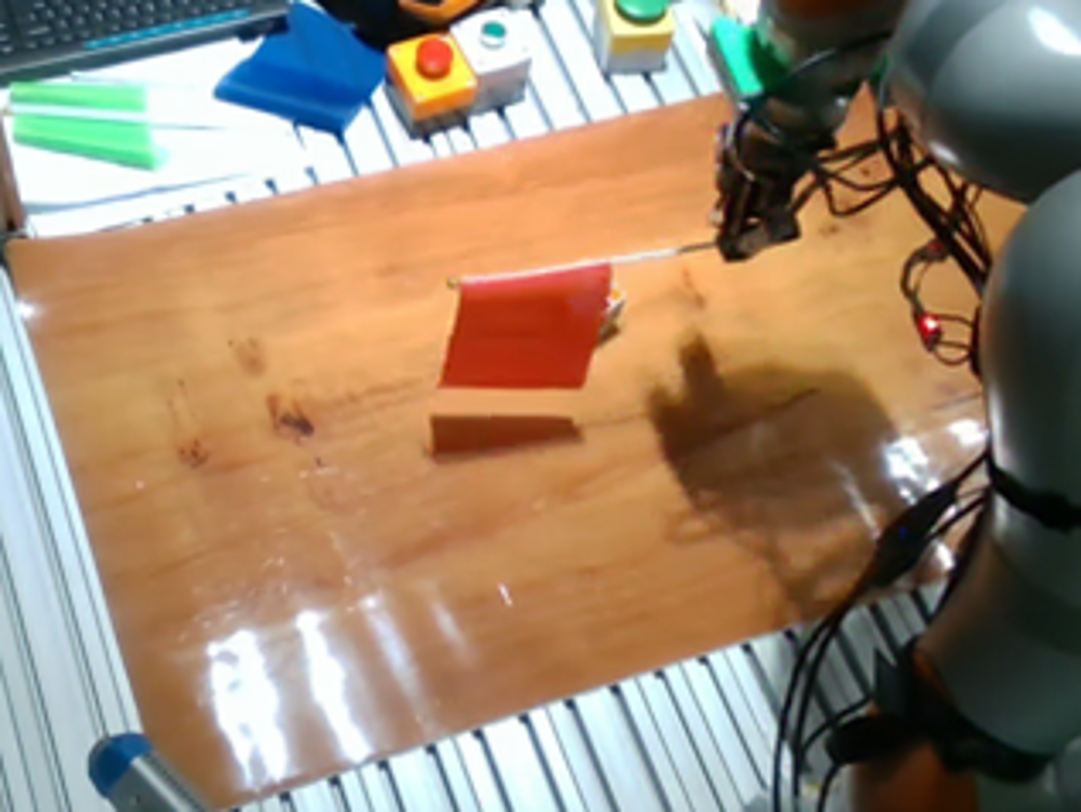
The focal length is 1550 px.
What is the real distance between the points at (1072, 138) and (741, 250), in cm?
49.2
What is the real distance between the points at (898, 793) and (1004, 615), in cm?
13.7
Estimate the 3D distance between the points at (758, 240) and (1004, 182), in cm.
39.9
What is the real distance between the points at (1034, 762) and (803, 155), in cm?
52.4
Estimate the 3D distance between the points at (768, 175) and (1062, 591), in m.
0.490
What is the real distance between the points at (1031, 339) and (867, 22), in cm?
39.4
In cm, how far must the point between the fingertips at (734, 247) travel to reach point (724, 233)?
1.8
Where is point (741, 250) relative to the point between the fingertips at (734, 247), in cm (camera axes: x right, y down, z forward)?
0.0, 0.7, -2.9
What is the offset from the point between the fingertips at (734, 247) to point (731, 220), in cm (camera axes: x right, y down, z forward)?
-0.8, -2.1, -2.5
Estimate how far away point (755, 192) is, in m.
1.284
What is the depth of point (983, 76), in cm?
87.8
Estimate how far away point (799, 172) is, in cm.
124.5
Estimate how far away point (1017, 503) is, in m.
0.867
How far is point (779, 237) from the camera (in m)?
1.271
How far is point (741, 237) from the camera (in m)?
1.332
